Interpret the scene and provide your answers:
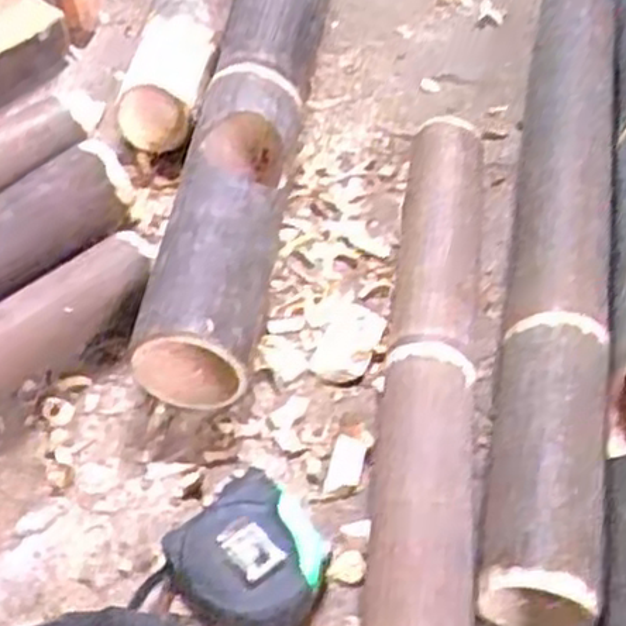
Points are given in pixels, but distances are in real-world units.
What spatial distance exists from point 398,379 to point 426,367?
0.88 inches

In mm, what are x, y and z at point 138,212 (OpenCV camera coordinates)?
(-131, -76, 746)

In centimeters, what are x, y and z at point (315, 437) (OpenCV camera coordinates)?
(0.1, 7.8, 62.0)

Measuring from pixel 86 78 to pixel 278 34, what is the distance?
0.178 metres

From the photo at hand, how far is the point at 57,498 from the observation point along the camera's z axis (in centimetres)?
59.1

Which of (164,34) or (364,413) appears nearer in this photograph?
(364,413)

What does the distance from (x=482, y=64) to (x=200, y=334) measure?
42.9 cm

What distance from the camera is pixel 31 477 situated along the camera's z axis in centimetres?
61.7

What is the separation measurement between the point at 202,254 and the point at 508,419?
21.0 cm

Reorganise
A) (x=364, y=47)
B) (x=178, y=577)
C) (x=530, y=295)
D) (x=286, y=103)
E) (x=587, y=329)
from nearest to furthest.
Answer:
(x=178, y=577)
(x=587, y=329)
(x=530, y=295)
(x=286, y=103)
(x=364, y=47)

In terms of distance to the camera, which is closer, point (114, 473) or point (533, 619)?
point (533, 619)

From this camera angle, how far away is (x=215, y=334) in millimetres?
584

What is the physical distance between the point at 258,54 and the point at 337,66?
135 millimetres

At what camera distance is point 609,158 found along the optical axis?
72.9 cm

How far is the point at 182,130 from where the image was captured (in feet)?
2.465

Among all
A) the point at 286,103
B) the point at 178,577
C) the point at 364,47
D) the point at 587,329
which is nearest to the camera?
the point at 178,577

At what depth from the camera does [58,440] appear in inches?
25.01

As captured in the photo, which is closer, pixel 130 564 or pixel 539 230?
pixel 130 564

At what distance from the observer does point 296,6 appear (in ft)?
2.659

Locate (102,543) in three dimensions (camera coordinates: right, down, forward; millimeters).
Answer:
(-122, 134, 569)

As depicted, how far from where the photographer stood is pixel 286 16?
2.675 feet

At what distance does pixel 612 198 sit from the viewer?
69.5 centimetres

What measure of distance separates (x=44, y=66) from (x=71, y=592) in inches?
18.25
